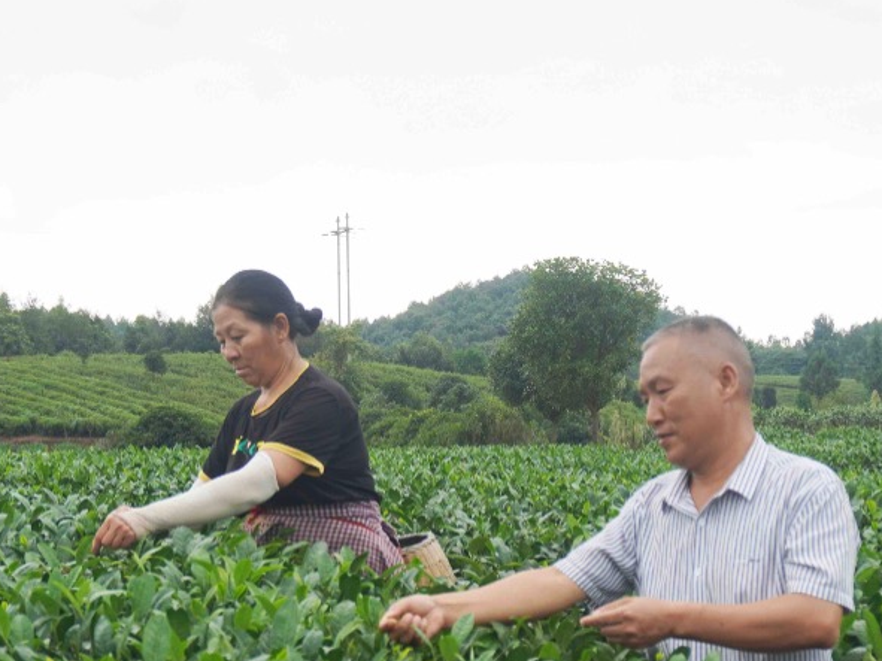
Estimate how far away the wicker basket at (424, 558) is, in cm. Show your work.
Opposite edges: (420, 532), (446, 586)
Physical size ≈ 21.5 cm
Size in the image = √((446 - 420)² + (586 - 532)²) = 60 px
Focal length ≈ 1210 px
Depth = focal length × physical size / size in the image = 1210 × 21.5 / 60 = 433.6 cm
